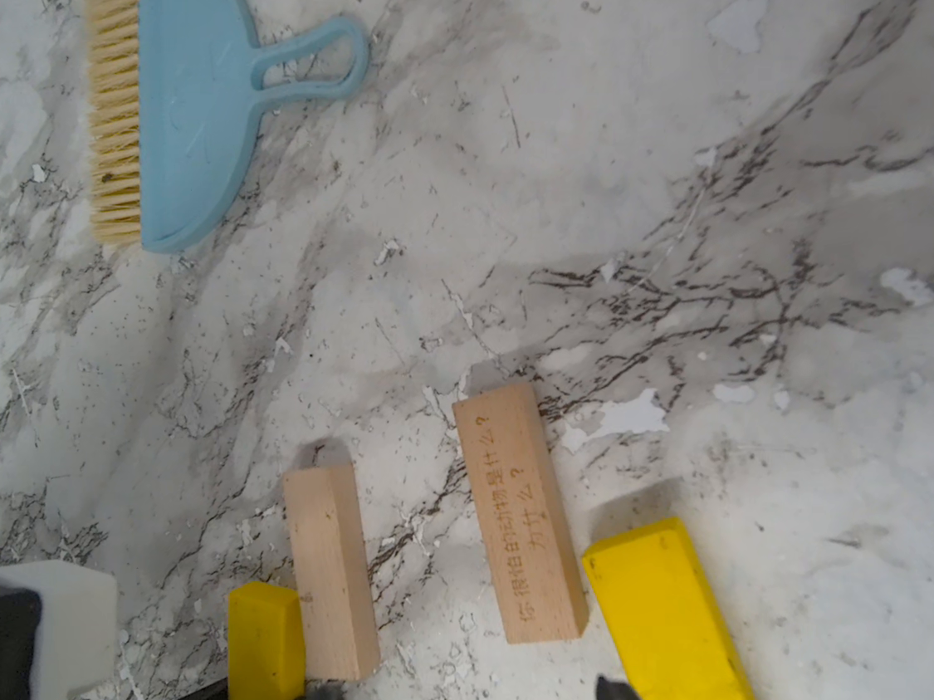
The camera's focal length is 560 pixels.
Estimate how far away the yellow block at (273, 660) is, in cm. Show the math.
True span ≈ 3.2 cm
Edges: (228, 661), (304, 660)
Span in the image = √((304 - 228)² + (661 - 660)²) = 76 px
Distance from the camera = focal length · true span / span in the image = 560 · 3.2 / 76 = 23.6 cm
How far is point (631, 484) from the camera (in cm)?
17.6
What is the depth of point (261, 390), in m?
0.241
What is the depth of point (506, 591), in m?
0.181
